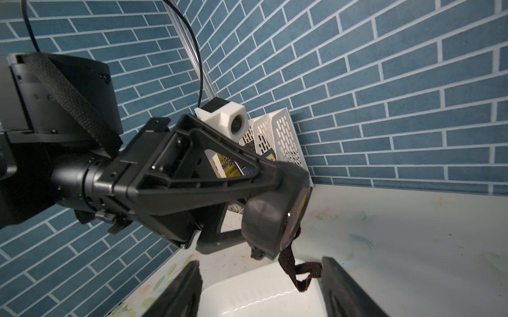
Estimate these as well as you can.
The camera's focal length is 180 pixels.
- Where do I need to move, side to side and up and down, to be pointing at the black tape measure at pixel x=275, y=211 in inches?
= 0.4 right, 0.6 up
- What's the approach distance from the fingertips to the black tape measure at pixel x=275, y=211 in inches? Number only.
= 0.9
